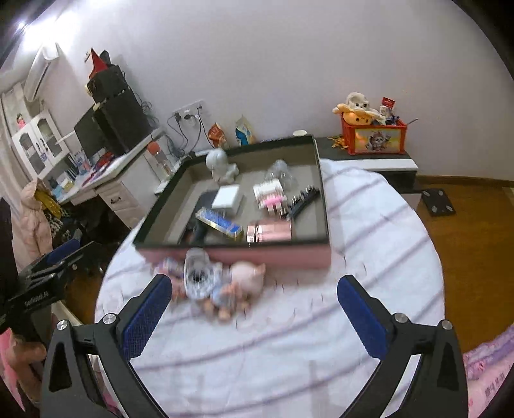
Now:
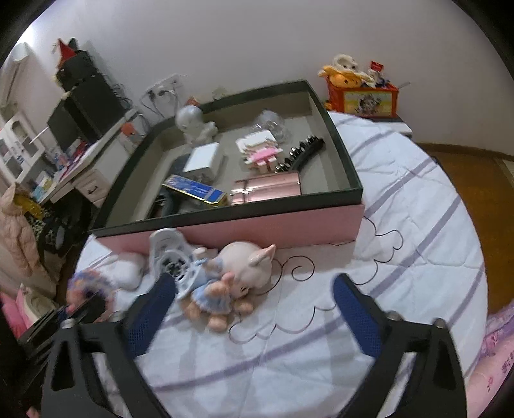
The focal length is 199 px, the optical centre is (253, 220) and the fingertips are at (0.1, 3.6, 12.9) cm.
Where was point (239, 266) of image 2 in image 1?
[242, 279]
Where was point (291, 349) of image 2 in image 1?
[276, 337]
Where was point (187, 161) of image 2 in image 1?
[215, 198]
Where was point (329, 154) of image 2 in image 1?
[321, 203]
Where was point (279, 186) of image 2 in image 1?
[278, 231]
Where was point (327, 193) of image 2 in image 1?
[306, 240]
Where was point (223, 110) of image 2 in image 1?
[245, 154]
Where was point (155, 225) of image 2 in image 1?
[187, 246]
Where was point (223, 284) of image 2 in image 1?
[233, 288]
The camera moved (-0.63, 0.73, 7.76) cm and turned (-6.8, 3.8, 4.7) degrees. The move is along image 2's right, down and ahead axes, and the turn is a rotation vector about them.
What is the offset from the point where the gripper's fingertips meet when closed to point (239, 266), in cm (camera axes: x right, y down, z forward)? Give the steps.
In image 1: (242, 279)
Lens distortion: too large to triangulate
Depth by eye ≈ 13.1 cm
Right of the camera = (x − centre x) × depth ÷ focal length = (239 − 253) × 13.1 ÷ 199 = -0.9 cm
Down from the camera = (y − centre y) × depth ÷ focal length = (266 − 220) × 13.1 ÷ 199 = 3.0 cm
From the fingertips = (right, down, depth) − fingertips = (-0.9, 3.0, 13.1) − (0.1, 3.6, 12.9) = (-1.0, -0.6, 0.2) cm
Between the fingers? yes
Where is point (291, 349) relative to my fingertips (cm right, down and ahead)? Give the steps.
In image 1: (276, 337)
Lens distortion: large, but it mostly cancels out here
Corrected for the turn = (276, 337) rotated by (6.8, -3.8, -4.7) degrees = (270, 305)
Parallax in y = 305 − 349 = -44 px
Pixels from centre = 305 − 220 = 85 px
Depth = (focal length × move down − pixels from centre × move ahead) ÷ parallax = (199 × 0.73 − 85 × 7.76) ÷ (-44) = (145.27 − 659.6) ÷ (-44) = -514.33 ÷ (-44) = 11.7 cm
Right of the camera ≈ 2.7 cm
Down from the camera ≈ 9.1 cm
From the fingertips = (right, down, depth) − fingertips = (2.7, 9.1, 11.7) − (0.1, 3.6, 12.9) = (2.6, 5.5, -1.2) cm
Between the fingers? no
